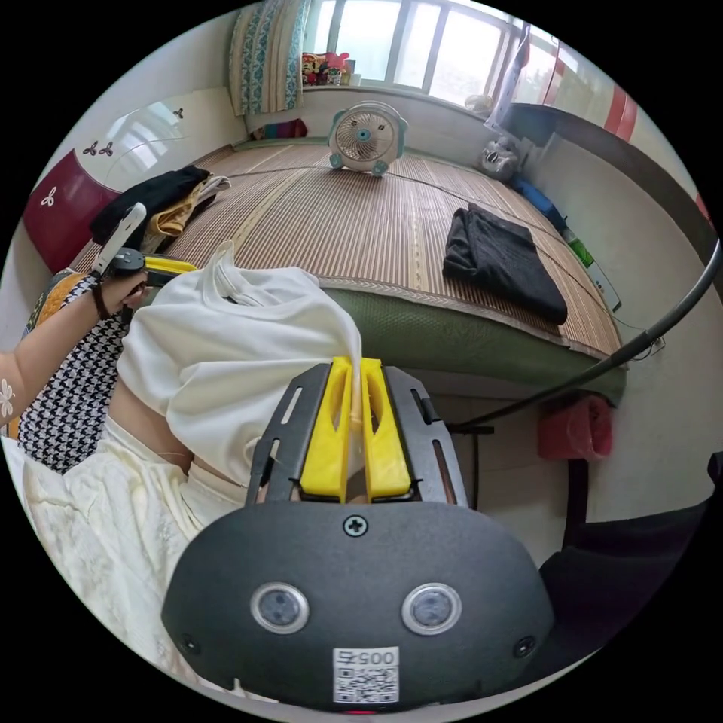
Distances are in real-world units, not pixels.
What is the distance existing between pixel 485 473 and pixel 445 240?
0.965 meters

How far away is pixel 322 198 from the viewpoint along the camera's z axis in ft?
1.820

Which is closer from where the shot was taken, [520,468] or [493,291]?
[493,291]

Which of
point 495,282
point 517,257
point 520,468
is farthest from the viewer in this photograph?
point 520,468

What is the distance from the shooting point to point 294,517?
0.046m

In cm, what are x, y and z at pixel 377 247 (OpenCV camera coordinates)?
(3.6, -28.6, 46.9)

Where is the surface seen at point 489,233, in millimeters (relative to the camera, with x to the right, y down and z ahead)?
(379, -393, 491)

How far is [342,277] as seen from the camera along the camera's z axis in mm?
417

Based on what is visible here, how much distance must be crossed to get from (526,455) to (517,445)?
88 mm

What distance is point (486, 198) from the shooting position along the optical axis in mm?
776

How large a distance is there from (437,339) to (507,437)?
84.0cm

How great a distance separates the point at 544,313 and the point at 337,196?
719 millimetres

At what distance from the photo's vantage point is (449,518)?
4.5 centimetres

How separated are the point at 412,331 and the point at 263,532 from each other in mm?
421

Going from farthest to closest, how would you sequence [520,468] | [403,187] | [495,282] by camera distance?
[520,468]
[403,187]
[495,282]

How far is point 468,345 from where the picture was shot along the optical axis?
43.3 cm

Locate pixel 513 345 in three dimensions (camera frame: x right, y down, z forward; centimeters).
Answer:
(35.5, -4.6, 42.3)

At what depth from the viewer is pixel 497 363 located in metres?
0.450

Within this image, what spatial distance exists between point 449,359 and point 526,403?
26.6cm

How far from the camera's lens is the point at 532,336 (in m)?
0.415

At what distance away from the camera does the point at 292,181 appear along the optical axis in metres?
0.602

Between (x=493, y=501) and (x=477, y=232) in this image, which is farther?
(x=493, y=501)

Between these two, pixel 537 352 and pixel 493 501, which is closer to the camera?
pixel 537 352
